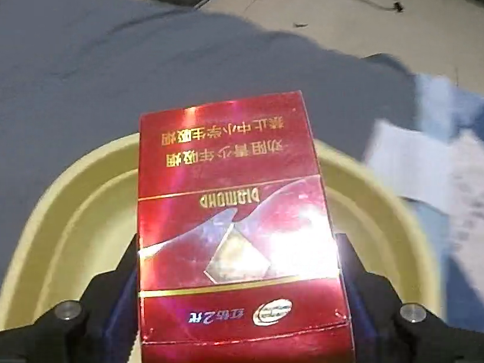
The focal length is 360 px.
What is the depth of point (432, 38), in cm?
116.0
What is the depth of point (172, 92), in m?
0.285
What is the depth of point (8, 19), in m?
0.344
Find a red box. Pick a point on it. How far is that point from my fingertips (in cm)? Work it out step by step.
Where the fingertips would meet: pixel (238, 242), depth ≈ 13.1 cm
Red box: pixel (243, 300), depth ≈ 8.5 cm
Forward = object depth − fingertip depth = 8.5 − 13.1 = -4.6 cm
Right of the fingertips ≈ 0.1 cm
Down from the fingertips ≈ 0.3 cm
Total distance = √(forward² + right² + down²) = √((-4.6)² + 0.1² + 0.3²) = 4.6 cm
